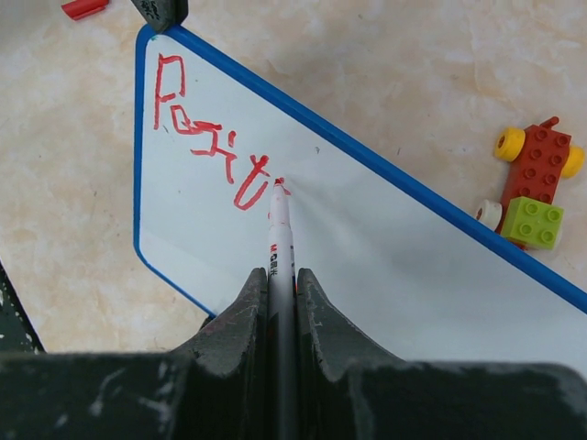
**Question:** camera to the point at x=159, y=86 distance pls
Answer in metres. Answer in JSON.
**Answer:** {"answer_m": 0.196}

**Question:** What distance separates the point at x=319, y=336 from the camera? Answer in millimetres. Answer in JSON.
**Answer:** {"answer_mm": 83}

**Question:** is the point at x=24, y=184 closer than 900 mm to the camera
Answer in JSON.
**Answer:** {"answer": true}

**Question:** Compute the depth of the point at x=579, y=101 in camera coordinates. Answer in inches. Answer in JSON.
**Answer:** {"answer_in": 13.4}

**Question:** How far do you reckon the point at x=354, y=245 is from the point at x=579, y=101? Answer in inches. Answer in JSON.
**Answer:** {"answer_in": 11.5}

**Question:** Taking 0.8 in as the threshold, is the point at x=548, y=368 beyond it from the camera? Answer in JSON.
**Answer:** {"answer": true}

